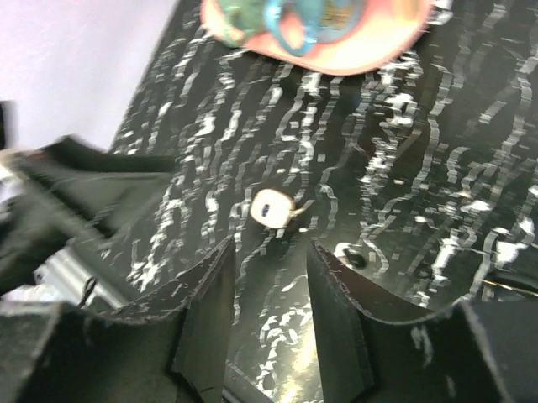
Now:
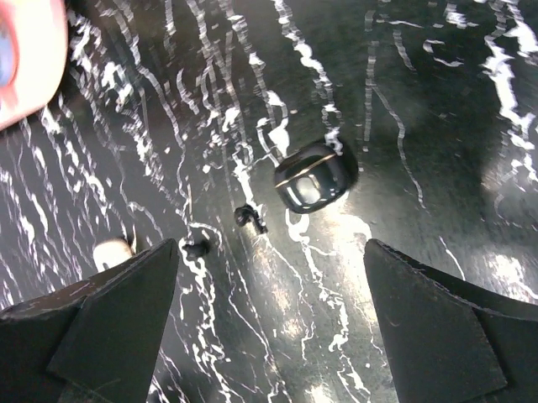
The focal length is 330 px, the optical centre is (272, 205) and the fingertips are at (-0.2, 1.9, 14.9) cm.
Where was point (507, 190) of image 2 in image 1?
out of view
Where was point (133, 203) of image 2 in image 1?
[328, 187]
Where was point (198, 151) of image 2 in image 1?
[425, 204]
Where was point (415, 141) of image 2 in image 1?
out of view
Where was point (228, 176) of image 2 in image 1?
[433, 238]
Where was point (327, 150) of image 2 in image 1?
out of view
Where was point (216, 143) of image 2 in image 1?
[446, 211]
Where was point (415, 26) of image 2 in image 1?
out of view
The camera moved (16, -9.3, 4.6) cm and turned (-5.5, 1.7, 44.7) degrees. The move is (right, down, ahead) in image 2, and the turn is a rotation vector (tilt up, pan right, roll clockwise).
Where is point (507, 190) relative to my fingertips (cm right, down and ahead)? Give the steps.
Same point in image 1: out of view, so can't triangulate
Depth ~ 19.6 cm
Right of the camera = (x - centre x) * depth / focal length = (507 - 272) * 19.6 / 330 = 14.0 cm
Down from the camera = (y - centre y) * depth / focal length = (190 - 205) * 19.6 / 330 = -0.9 cm
From the fingertips = (right, down, depth) - fingertips = (14.0, -0.9, 19.6) - (-0.2, 1.9, 14.9) = (14.2, -2.8, 4.7) cm
Between the fingers? no
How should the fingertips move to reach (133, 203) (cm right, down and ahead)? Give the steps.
Same point in image 1: (328, 187)
Lens distortion: small
Without the rotation = (328, 187) rotated by (5.5, -1.7, -44.7) degrees = (279, 127)
Parallax in x = 279 - 133 = 146 px
Pixels from centre = 279 - 272 = 7 px
Depth = (focal length * move right - pixels from centre * move ahead) / parallax = (330 * 16 - 7 * 4.6) / 146 = (5280 - 32.2) / 146 = 5247.8 / 146 = 35.9 cm
Right of the camera = (x - centre x) * depth / focal length = (133 - 272) * 35.9 / 330 = -15.1 cm
Down from the camera = (y - centre y) * depth / focal length = (203 - 205) * 35.9 / 330 = -0.2 cm
From the fingertips = (right, down, depth) - fingertips = (-15.1, -0.2, 35.9) - (-0.2, 1.9, 14.9) = (-14.9, -2.1, 21.0) cm
Between the fingers? no
